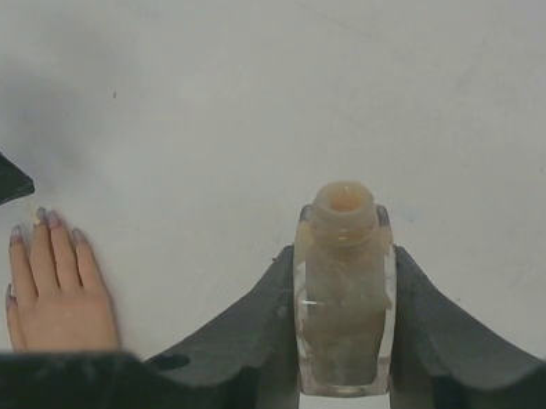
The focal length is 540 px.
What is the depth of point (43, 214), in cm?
49.9
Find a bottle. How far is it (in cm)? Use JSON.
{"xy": [344, 254], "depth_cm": 10.8}
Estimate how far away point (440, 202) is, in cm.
47.2
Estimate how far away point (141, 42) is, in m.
0.550
